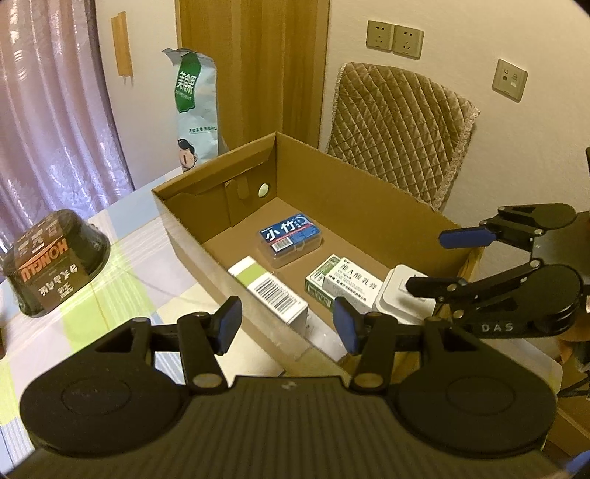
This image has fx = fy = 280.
**The surface at (285, 58) — depth (cm)? Just the number.**
63.1

**How far back from the lens is the surface at (249, 184) (cm)? Just the number.**
41.4

**How much more distant from the viewpoint is the surface at (378, 137) than the surface at (188, 122) (cm)? Just the number.**
32.9

**Camera distance of the surface at (116, 91) (cm)? Just the number.**
81.2

**Let me know whether the surface at (224, 238) is farther from the camera than 20 centimeters. Write 1 for yes and 0 for no.**
1

